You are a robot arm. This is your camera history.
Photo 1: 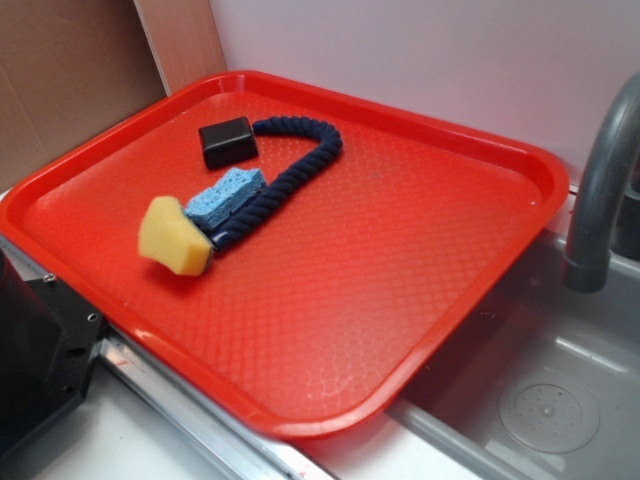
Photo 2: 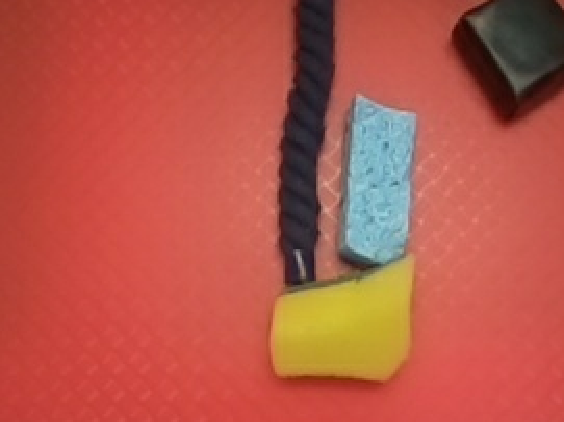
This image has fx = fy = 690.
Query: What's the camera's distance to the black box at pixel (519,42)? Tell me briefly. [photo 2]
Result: Somewhere near 29.8 cm.
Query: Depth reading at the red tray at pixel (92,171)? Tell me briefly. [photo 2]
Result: Approximately 31.8 cm.
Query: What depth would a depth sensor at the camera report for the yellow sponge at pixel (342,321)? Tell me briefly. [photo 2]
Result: 28.3 cm.
